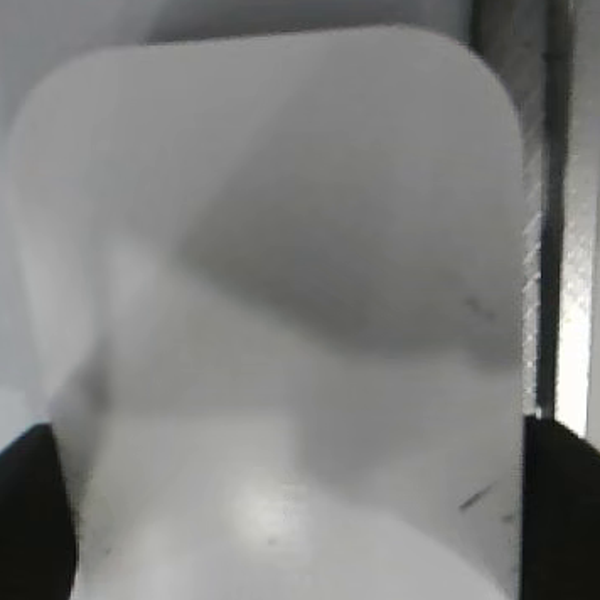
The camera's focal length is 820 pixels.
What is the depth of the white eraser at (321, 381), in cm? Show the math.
Actual size ≈ 6.1 cm
Endpoints: (49, 381), (523, 381)
Size in the image = 523 - 49 = 474 px
Distance = focal length * actual size / size in the image = 820 * 6.1 / 474 = 10.6 cm
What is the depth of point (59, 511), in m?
0.111
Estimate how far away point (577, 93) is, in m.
0.123
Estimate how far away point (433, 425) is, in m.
0.107
